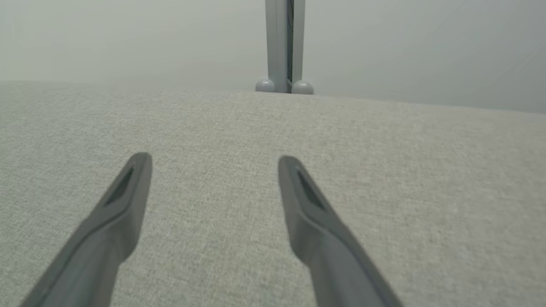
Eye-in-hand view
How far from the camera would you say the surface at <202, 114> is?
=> around 29.7 centimetres
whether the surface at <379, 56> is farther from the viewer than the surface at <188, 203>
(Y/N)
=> Y
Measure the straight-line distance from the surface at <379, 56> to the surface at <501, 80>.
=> around 17.9 centimetres
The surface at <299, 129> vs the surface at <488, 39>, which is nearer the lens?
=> the surface at <299, 129>
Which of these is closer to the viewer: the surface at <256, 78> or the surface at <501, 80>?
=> the surface at <501, 80>
